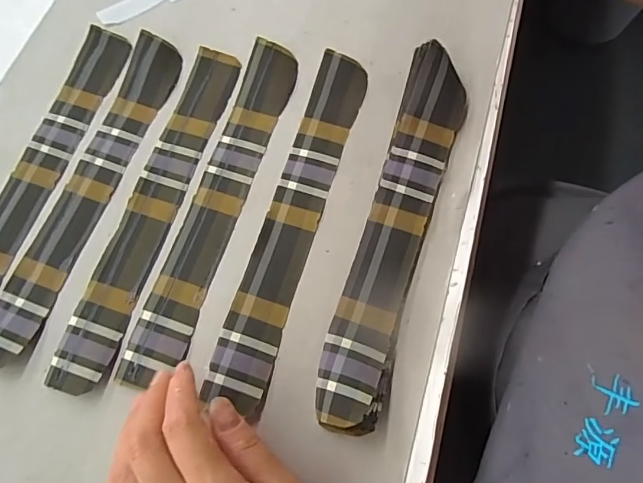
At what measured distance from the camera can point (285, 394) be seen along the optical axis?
10.30 inches

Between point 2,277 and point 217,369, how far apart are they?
158 mm

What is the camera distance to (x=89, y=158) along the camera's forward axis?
1.085 ft

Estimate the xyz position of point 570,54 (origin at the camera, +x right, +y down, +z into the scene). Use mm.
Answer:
(308, -231, 598)

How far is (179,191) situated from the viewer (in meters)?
0.320

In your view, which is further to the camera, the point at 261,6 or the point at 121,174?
the point at 261,6

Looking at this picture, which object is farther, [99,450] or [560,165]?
[560,165]

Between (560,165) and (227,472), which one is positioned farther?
(560,165)

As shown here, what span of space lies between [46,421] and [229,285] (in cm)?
13.2

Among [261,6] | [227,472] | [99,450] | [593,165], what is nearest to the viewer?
[227,472]

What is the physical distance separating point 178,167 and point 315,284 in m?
0.131

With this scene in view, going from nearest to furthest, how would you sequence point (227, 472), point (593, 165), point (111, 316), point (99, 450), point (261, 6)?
point (227, 472)
point (99, 450)
point (111, 316)
point (261, 6)
point (593, 165)

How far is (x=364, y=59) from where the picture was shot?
355 millimetres

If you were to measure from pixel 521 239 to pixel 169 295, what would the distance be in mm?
419

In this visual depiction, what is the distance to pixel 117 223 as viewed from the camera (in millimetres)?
311

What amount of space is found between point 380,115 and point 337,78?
0.043 metres

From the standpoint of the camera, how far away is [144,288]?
293 mm

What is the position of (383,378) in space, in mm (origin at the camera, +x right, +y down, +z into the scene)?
(35, 77, 256)

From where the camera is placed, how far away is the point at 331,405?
247 millimetres

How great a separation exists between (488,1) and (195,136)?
0.246 meters

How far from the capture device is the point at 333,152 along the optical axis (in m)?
0.327

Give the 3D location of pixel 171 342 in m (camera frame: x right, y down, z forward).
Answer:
(-0.092, 0.062, 0.276)

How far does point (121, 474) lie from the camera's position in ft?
0.664
